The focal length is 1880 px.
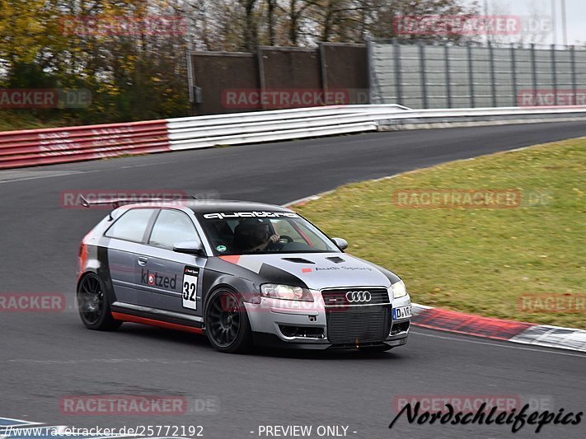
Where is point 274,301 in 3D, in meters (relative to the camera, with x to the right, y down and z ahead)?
(-0.16, 0.74, 16.78)

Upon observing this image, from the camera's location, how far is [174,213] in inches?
771

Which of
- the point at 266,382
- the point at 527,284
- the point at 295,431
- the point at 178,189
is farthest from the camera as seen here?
the point at 178,189

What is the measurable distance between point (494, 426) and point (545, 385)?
2.90 metres

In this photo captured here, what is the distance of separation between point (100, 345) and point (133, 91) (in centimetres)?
4914

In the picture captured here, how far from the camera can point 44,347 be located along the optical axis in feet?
57.9

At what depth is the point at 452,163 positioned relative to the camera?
44667 mm

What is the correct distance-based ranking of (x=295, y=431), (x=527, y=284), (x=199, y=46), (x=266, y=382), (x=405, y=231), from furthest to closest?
(x=199, y=46) → (x=405, y=231) → (x=527, y=284) → (x=266, y=382) → (x=295, y=431)

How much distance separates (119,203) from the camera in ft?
72.4

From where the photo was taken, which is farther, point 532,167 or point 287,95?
point 287,95

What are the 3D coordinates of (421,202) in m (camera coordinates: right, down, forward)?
(2.48, -0.33, 36.17)

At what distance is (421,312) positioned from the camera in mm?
22398

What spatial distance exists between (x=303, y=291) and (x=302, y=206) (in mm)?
18459

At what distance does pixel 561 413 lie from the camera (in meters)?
13.3

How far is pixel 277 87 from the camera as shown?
68.0 metres

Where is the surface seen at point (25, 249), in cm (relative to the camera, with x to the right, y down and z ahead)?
(-408, 45, 2871)

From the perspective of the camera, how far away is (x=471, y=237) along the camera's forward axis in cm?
3075

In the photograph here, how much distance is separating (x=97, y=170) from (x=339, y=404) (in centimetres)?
3344

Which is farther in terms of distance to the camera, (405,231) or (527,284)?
(405,231)

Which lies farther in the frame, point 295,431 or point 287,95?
point 287,95

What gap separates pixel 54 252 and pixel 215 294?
11.4 m

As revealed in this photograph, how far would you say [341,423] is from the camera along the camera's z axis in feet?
40.4

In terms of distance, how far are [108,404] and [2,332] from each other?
6.50 meters
